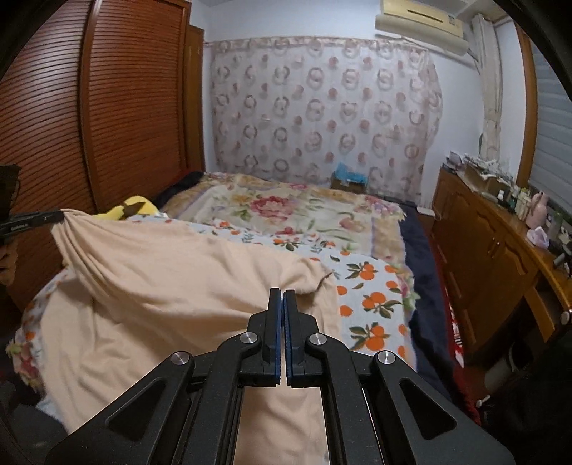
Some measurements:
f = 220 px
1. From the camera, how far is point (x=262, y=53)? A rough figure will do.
About 1597 millimetres.
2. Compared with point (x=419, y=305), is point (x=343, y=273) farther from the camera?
No.
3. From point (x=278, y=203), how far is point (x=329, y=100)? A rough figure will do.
About 1240 millimetres.
